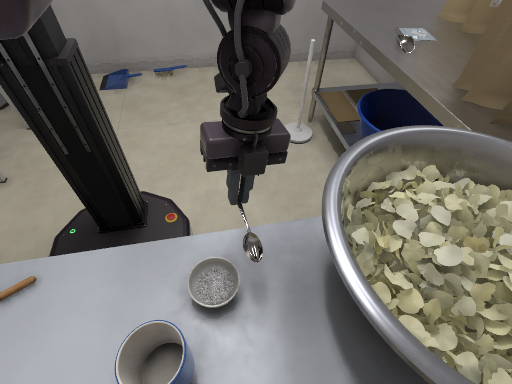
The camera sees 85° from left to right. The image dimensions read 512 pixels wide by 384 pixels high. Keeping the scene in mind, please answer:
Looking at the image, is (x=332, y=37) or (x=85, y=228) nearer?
(x=85, y=228)

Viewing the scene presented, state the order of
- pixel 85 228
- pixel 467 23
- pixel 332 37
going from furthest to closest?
pixel 332 37 → pixel 467 23 → pixel 85 228

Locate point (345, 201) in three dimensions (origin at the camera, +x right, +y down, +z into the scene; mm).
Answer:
(139, 15, 436)

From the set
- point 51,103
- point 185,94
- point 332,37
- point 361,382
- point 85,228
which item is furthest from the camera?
point 332,37

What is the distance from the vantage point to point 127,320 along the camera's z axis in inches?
17.31

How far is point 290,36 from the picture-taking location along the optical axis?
2534mm

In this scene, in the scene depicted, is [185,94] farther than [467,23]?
Yes

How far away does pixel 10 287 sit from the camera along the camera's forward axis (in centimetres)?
45.6

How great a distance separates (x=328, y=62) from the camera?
272.1 centimetres

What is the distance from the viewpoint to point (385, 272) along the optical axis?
386 mm

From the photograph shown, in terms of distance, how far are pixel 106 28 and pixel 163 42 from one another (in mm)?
427

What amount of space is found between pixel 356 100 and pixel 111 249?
67.36 inches

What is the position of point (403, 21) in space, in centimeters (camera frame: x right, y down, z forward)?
(69.7, -80.6, 133.1)

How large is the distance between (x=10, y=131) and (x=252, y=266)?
2210 mm

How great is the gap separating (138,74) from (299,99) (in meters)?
1.35

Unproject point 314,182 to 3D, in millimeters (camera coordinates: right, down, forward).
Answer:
(346, -56, 1667)

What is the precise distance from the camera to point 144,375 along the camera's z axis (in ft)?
1.27

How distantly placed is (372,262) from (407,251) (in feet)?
0.20

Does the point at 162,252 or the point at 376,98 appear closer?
the point at 162,252

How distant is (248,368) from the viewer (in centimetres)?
40.3

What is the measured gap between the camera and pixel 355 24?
1.28m

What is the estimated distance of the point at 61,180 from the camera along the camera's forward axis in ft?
5.30

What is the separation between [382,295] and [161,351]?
320 mm
